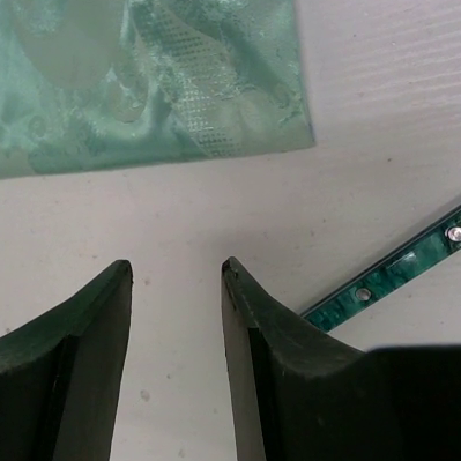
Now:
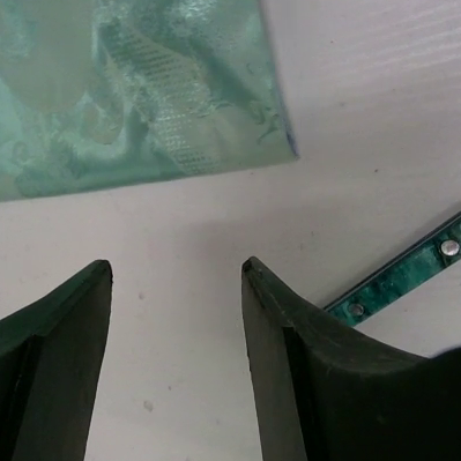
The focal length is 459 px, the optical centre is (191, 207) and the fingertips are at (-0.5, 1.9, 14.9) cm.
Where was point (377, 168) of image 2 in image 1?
[390, 157]
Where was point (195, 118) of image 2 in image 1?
[219, 100]
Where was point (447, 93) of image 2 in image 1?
out of view
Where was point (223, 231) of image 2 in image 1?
[237, 217]
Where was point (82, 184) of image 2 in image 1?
[98, 162]
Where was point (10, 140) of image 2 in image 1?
[28, 114]
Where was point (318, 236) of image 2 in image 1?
[329, 223]
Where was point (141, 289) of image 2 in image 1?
[148, 275]
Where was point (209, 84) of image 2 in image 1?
[236, 68]
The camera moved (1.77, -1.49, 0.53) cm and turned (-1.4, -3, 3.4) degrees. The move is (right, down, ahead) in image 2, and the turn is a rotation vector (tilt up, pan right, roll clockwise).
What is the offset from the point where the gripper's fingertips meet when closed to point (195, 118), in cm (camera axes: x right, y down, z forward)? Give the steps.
Same point in image 1: (219, 100)
Lens distortion: small
Without the rotation = (219, 100) rotated by (1.4, 3, -3.4) degrees = (237, 85)
Shift in x = 237 - 195 = 42 px
Pixels from centre = 237 - 191 = 46 px
Depth = (focal length * move right - pixels from centre * move ahead) / shift = (459 * 1.77 - 46 * 0.53) / 42 = (812.43 - 24.38) / 42 = 788.05 / 42 = 18.8 cm
Right of the camera = (x - centre x) * depth / focal length = (195 - 191) * 18.8 / 459 = 0.2 cm
Down from the camera = (y - centre y) * depth / focal length = (118 - 207) * 18.8 / 459 = -3.6 cm
Offset = (right, down, depth) - fingertips = (0.2, -3.6, 18.8) - (-0.5, 1.9, 14.9) = (0.7, -5.5, 3.9) cm
Between the fingers? no
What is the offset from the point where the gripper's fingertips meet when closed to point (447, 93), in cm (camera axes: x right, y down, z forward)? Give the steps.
Same point in image 1: out of view, so can't triangulate
Depth ~ 15.0 cm
Right of the camera ~ 8.5 cm
Down from the camera ~ -3.8 cm
Offset = (right, down, depth) - fingertips = (8.5, -3.8, 15.0) - (-0.5, 1.9, 14.9) = (9.0, -5.7, 0.1) cm
Between the fingers? no
